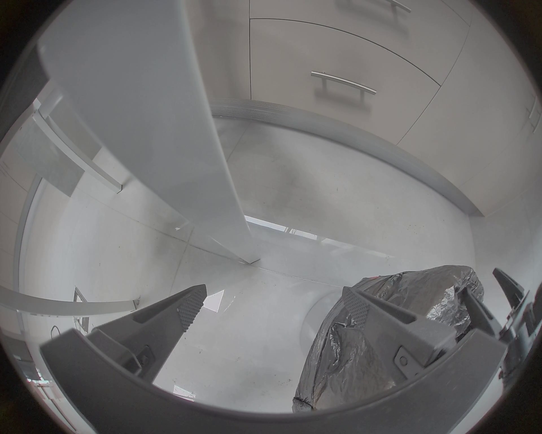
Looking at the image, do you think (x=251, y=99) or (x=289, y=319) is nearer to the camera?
(x=289, y=319)

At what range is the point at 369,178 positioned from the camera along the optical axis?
40.8 centimetres

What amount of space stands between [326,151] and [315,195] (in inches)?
7.21

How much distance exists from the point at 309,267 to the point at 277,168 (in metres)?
0.27

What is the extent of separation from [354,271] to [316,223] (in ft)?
0.48

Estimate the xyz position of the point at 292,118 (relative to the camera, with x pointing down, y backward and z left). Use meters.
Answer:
(-0.328, -0.430, -0.071)

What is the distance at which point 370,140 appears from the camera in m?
0.39

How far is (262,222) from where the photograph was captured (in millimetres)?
334

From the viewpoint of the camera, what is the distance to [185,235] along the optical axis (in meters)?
0.31

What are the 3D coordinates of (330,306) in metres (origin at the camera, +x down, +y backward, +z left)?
(0.193, -0.269, -0.127)

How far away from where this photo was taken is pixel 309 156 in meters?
0.42

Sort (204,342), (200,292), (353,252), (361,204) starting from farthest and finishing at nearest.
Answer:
1. (361,204)
2. (353,252)
3. (204,342)
4. (200,292)

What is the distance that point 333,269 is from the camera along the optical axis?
0.30m

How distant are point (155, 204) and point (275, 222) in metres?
0.33

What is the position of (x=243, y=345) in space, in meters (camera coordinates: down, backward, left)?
(0.259, -0.230, 0.054)

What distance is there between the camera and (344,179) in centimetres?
39.7

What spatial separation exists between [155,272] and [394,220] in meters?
0.65

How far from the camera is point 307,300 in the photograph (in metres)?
0.27

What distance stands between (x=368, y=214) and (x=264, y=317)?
365 mm

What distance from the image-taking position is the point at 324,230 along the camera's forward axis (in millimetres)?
333

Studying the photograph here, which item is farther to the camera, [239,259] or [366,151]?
[366,151]

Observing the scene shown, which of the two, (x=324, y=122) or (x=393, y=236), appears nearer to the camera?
(x=393, y=236)

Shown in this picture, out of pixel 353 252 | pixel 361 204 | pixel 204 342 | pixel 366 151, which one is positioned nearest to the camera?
pixel 204 342
